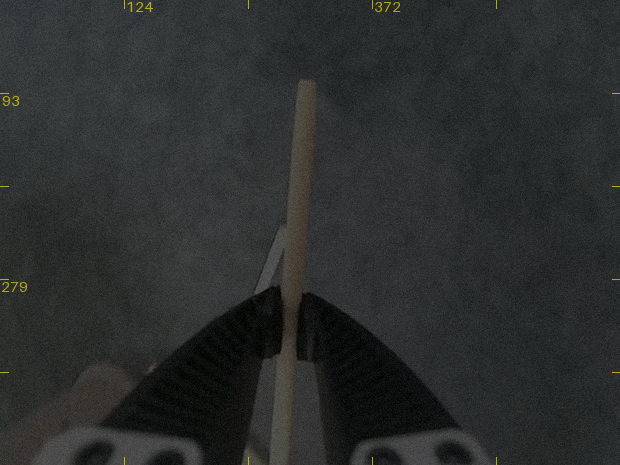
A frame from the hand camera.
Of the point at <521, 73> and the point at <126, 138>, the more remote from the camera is the point at <126, 138>.
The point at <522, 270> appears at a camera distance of 195 millimetres.
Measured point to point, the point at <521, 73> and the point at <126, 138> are 185 millimetres apart.
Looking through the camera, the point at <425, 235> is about 200 millimetres away.
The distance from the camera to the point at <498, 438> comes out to 214 millimetres.
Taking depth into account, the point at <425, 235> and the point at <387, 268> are 23 millimetres apart.
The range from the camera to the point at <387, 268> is 206 millimetres.
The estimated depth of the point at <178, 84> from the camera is 209 millimetres.
